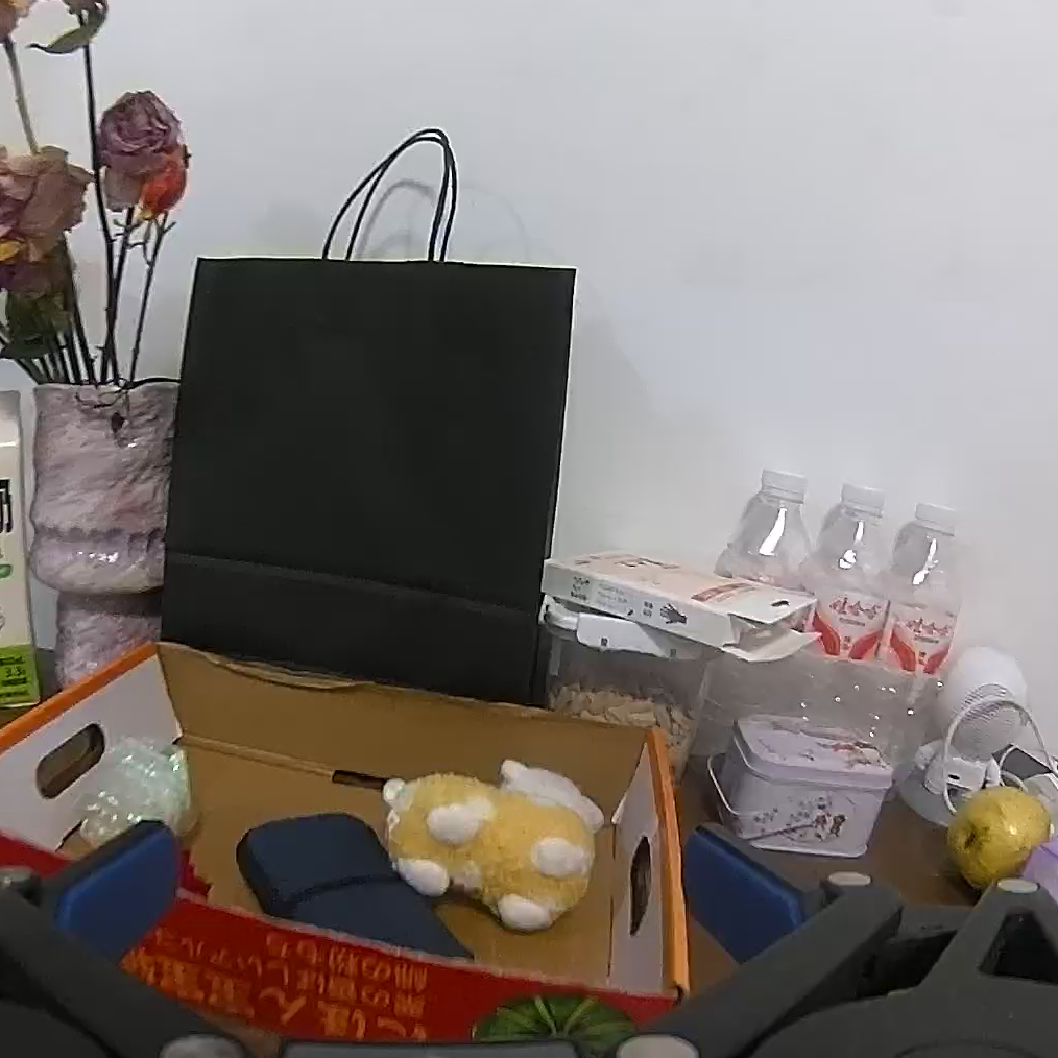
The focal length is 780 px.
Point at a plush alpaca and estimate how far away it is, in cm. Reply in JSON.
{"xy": [514, 847], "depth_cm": 34.6}
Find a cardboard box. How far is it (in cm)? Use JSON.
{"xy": [277, 743], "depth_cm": 49.7}
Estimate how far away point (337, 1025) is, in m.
0.27
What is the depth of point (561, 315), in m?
0.40
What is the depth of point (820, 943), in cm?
7.2
